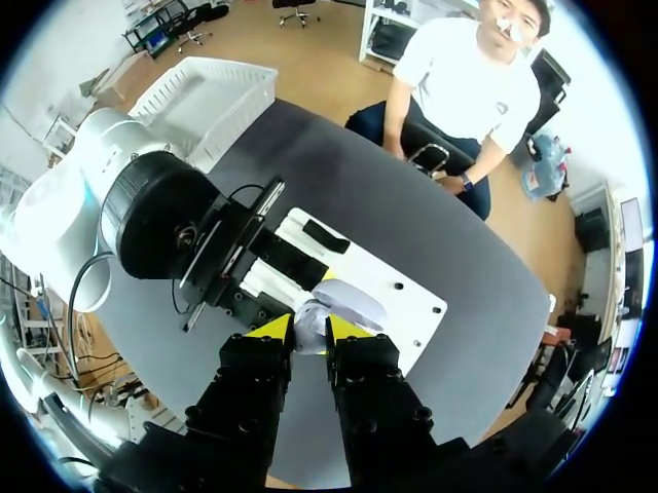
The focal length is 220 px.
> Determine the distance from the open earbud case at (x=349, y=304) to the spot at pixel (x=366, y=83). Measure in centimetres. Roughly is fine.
176
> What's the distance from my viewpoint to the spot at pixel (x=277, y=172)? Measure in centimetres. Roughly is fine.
35
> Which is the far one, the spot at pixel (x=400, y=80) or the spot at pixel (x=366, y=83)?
spot at pixel (x=366, y=83)
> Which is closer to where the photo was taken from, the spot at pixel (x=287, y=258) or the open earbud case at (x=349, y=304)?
open earbud case at (x=349, y=304)
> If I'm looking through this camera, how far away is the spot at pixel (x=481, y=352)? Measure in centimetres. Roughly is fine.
28
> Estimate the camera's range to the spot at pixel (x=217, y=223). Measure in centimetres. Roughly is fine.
14
